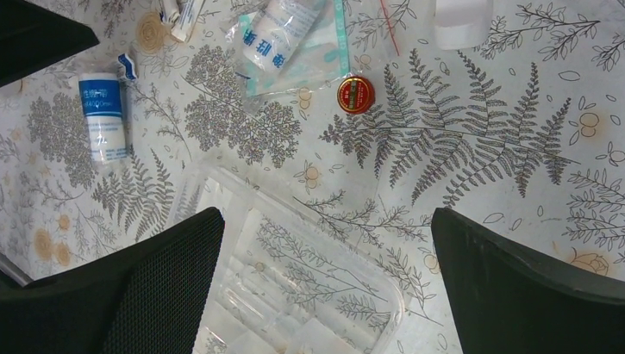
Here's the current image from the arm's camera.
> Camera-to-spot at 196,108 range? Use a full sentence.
The distance from the camera to the spot at 196,108 is 334 mm.
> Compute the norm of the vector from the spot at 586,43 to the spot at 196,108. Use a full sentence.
The 3D distance between the spot at 586,43 and the spot at 196,108 comes to 290 mm.
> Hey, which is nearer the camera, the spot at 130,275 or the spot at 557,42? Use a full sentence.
Weighing the spot at 130,275 against the spot at 557,42 for camera distance, the nearer is the spot at 130,275.
